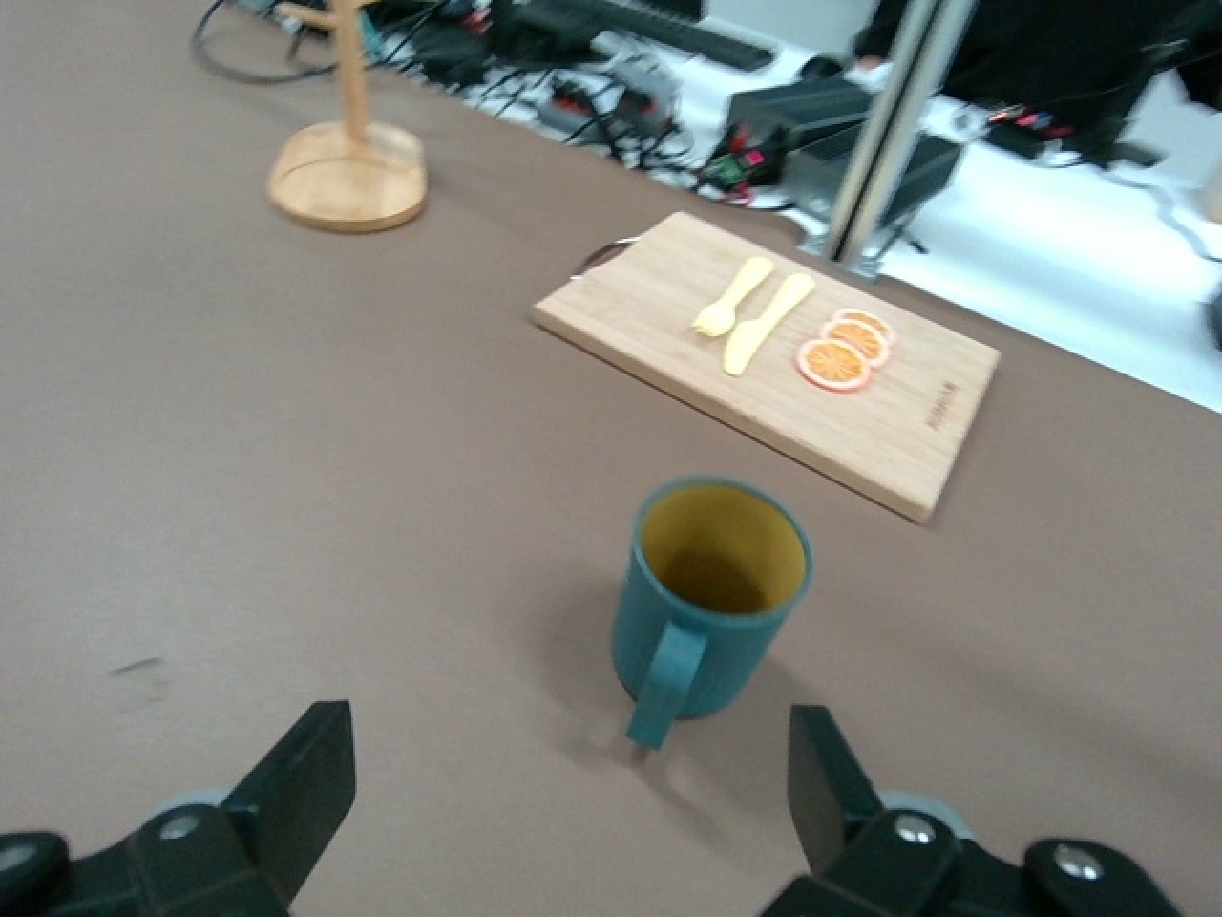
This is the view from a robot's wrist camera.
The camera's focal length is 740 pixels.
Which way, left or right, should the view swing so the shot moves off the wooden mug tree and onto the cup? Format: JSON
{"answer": "right"}
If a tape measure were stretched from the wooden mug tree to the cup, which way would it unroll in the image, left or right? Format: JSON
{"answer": "right"}
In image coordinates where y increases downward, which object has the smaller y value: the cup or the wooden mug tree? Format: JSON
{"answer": "the wooden mug tree"}
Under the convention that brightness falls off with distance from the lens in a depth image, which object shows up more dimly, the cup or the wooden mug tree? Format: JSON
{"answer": "the wooden mug tree"}
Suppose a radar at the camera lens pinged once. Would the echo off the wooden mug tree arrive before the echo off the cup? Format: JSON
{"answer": "no"}
